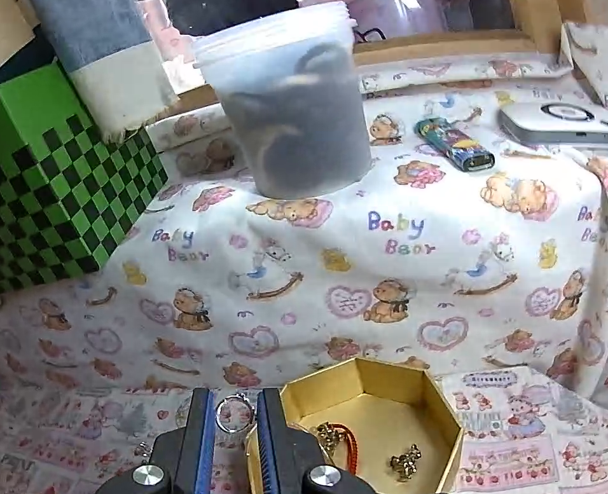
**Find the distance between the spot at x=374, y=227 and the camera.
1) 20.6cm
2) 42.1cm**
1

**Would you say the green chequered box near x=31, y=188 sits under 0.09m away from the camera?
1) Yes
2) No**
2

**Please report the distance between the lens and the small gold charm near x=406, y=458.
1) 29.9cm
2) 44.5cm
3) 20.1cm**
3

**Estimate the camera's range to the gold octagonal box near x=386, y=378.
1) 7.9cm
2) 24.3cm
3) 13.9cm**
2

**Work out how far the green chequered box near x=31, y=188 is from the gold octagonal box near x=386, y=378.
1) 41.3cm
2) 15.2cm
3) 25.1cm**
3

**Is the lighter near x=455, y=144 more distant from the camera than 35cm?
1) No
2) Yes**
1

